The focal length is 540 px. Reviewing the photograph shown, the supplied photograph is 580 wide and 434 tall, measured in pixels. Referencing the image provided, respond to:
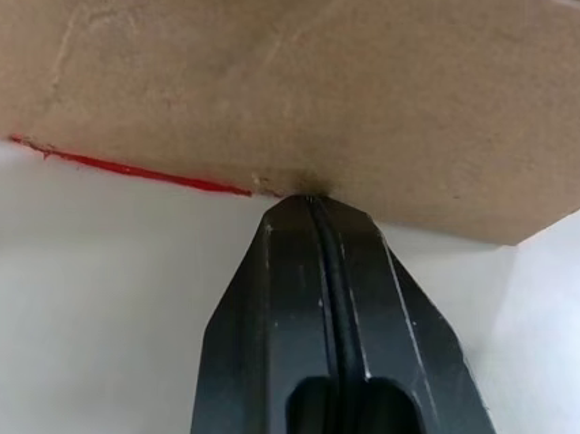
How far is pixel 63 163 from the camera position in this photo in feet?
0.32

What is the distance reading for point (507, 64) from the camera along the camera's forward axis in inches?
2.37

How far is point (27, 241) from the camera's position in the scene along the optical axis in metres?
0.09

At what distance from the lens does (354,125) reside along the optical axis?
0.07 meters

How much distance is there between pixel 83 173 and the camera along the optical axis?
97mm

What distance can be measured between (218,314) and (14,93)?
4.6 cm

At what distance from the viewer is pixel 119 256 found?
92mm

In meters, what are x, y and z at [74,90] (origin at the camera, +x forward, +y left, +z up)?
(0.074, 0.031, 0.018)

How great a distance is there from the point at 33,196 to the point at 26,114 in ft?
0.06

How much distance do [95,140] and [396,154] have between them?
4.9 centimetres

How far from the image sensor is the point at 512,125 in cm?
6.9

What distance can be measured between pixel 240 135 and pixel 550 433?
0.07m

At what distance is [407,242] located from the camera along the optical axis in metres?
0.10

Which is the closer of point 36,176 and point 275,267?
point 275,267

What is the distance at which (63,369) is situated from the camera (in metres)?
0.08

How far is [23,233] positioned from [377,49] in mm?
68

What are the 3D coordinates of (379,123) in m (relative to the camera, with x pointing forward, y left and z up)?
(0.072, -0.012, 0.013)

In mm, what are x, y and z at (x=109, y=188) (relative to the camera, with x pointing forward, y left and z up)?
(96, 33, 5)

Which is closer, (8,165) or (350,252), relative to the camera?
(350,252)

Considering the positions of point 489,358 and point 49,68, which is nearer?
point 49,68
